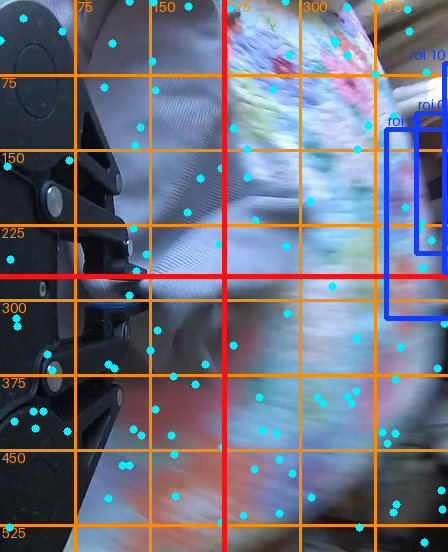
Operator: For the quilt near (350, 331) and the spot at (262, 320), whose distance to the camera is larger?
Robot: the quilt near (350, 331)
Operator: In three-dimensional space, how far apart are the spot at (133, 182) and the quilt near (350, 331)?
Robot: approximately 34.3 centimetres
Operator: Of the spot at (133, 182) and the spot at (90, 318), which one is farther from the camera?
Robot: the spot at (133, 182)
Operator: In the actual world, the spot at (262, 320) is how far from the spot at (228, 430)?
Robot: approximately 11.7 centimetres
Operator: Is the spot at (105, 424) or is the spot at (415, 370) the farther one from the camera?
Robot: the spot at (415, 370)
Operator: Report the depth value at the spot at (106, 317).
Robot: approximately 9.1 centimetres
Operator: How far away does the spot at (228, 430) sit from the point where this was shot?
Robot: approximately 26.6 centimetres
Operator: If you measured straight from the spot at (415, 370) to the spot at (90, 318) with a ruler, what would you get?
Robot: approximately 67.3 centimetres
